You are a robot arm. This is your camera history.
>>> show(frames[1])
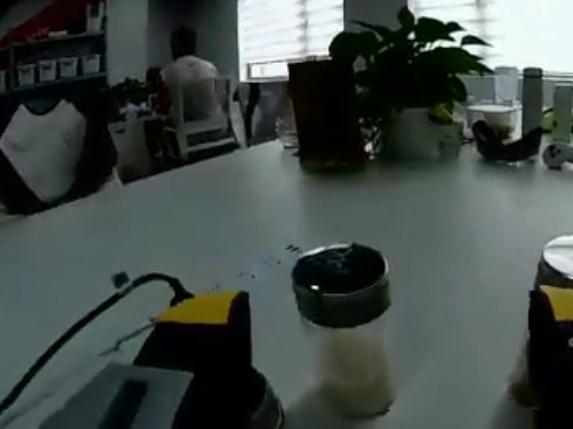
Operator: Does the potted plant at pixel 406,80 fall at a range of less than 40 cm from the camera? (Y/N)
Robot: N.
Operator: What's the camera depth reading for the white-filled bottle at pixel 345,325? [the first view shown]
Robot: Approximately 17.7 cm.
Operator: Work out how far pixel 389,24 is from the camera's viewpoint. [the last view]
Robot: Approximately 229.0 cm.
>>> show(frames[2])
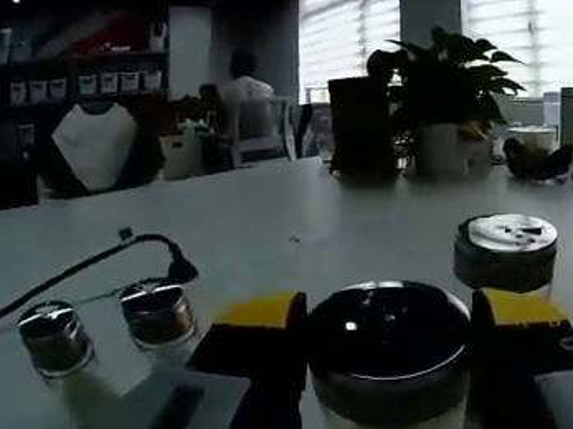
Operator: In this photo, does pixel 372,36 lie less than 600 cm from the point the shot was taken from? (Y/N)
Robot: Y.
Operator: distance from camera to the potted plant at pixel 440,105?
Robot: Approximately 71.4 cm.
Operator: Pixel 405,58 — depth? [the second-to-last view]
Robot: Approximately 68.1 cm.
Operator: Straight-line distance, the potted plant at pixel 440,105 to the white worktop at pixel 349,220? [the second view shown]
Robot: Approximately 39.5 cm.
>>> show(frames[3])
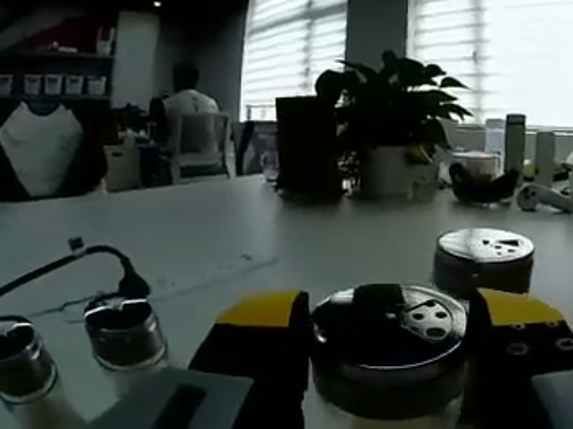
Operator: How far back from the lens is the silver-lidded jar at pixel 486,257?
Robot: Approximately 14.3 cm.
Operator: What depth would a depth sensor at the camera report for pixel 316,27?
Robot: Approximately 313.8 cm.
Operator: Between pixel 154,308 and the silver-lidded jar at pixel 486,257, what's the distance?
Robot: Approximately 32.0 cm.
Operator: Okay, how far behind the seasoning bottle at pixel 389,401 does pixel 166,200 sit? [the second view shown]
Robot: Approximately 68.4 cm.
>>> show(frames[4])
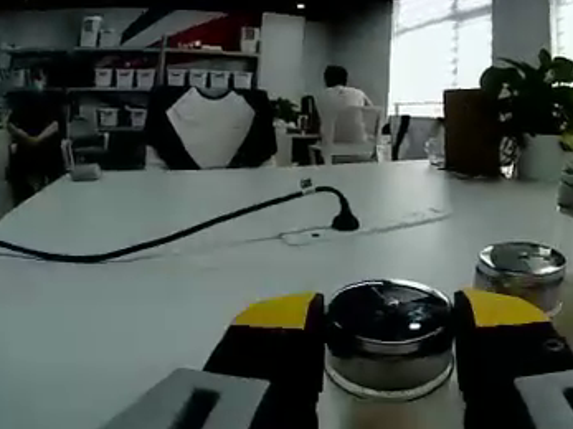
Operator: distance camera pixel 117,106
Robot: Approximately 438.6 cm.
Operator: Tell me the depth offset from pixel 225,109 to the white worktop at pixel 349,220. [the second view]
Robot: Approximately -203.7 cm.
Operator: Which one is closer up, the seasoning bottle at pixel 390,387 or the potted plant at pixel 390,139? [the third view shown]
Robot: The seasoning bottle.
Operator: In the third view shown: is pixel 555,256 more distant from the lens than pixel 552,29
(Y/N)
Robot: N.
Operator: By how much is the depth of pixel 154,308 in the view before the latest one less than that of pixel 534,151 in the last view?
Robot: 35.7 cm.
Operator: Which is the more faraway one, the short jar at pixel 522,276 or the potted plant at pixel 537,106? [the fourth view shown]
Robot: The potted plant.
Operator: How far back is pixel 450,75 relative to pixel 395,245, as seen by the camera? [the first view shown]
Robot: Approximately 25.3 cm.
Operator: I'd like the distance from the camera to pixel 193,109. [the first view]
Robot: Approximately 242.5 cm.
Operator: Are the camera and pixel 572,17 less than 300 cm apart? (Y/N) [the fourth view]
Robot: Y.
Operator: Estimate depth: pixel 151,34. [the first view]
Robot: Approximately 439.9 cm.
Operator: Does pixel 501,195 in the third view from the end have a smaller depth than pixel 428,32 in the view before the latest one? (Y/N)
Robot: Y.
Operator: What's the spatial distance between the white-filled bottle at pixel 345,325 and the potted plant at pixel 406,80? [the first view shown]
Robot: Approximately 67.7 cm.
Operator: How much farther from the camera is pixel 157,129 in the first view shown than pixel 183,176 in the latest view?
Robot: 183.5 cm.
